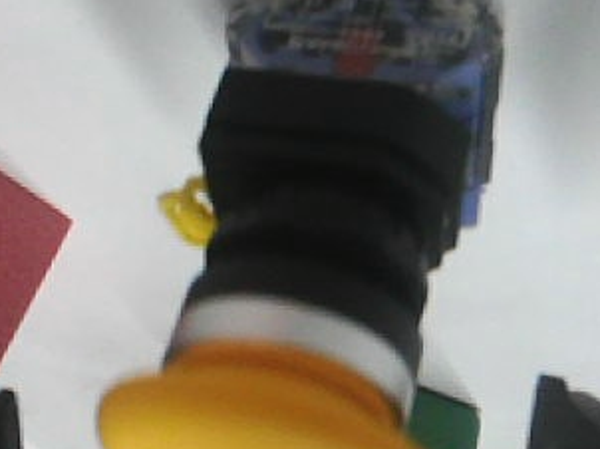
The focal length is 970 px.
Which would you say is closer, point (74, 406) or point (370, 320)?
point (370, 320)

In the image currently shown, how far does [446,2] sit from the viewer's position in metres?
0.13

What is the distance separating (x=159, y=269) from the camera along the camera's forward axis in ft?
0.70

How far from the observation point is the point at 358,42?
0.12m

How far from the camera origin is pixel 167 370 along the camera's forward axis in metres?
0.09

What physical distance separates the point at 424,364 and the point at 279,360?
0.13 m

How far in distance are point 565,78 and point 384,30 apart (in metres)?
0.03

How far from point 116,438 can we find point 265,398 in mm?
19

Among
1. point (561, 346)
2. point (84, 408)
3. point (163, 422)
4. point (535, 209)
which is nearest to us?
point (163, 422)

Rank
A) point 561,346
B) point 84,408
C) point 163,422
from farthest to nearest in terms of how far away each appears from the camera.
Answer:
point 84,408 > point 561,346 > point 163,422

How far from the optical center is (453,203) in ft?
0.38

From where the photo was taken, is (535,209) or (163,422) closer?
(163,422)

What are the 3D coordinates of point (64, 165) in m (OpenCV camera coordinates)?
(-0.047, -0.012, 0.193)

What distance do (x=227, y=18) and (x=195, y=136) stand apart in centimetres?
3.0

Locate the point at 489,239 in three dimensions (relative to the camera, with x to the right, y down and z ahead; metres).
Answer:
(0.034, 0.003, 0.176)

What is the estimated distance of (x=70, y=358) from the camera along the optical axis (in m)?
0.26

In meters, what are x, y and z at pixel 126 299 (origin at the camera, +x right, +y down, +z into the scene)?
(-0.041, 0.017, 0.226)

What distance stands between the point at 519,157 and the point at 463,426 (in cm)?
8.2

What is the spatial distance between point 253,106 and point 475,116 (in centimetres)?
2.8

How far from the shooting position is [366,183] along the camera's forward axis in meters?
0.11

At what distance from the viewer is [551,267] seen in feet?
0.58

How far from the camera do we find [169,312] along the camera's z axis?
0.740ft

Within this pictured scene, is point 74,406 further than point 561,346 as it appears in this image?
Yes
